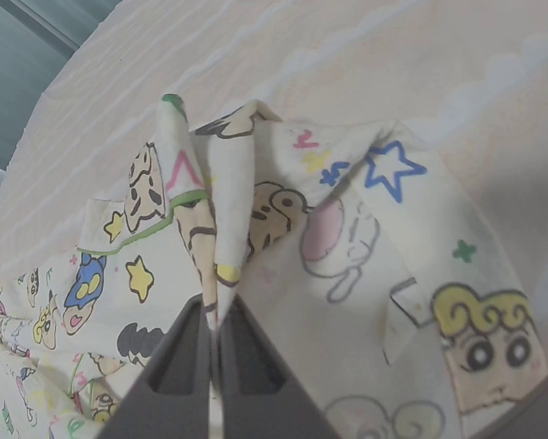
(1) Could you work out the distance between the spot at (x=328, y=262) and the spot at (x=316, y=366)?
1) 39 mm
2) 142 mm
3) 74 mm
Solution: 1
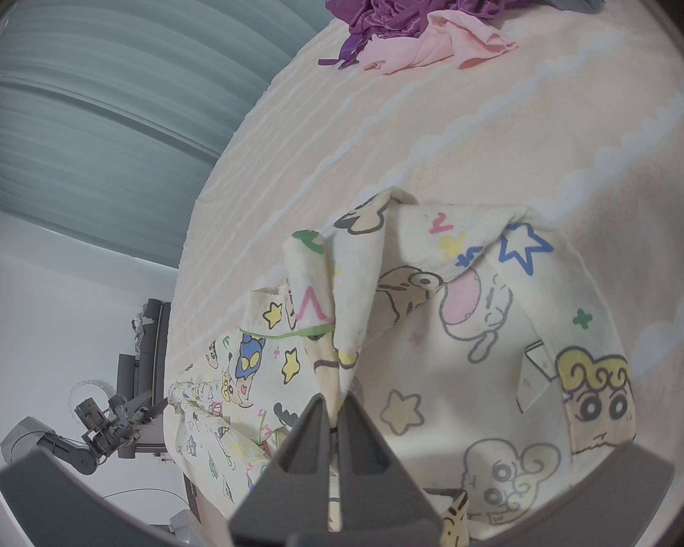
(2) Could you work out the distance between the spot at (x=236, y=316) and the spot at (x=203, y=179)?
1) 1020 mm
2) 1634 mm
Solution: 2
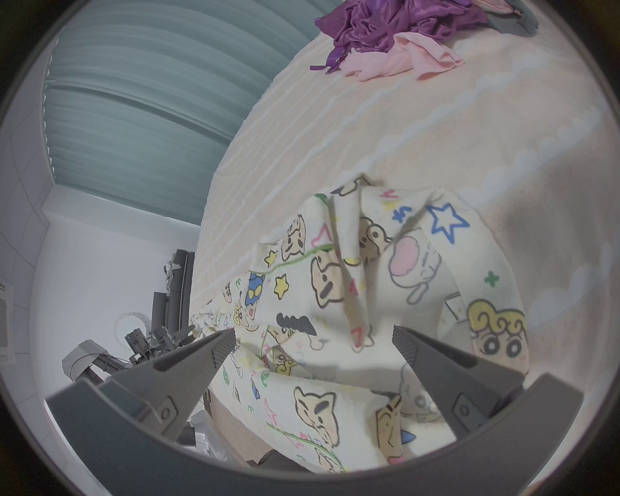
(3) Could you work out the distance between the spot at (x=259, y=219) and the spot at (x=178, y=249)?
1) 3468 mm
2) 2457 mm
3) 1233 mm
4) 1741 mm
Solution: 2
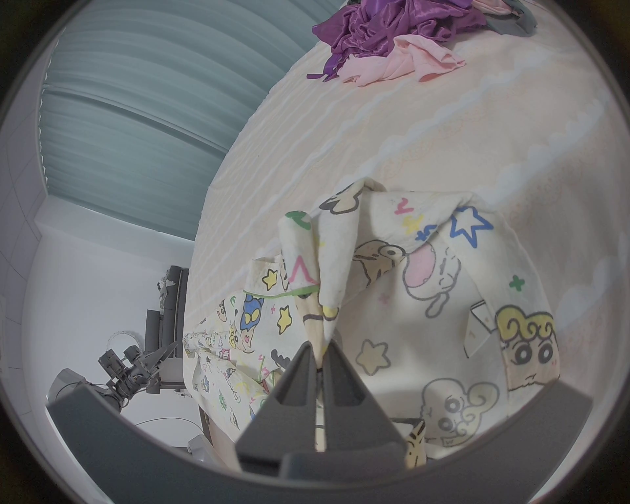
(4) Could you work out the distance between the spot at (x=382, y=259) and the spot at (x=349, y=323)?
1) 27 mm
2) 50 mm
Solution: 2
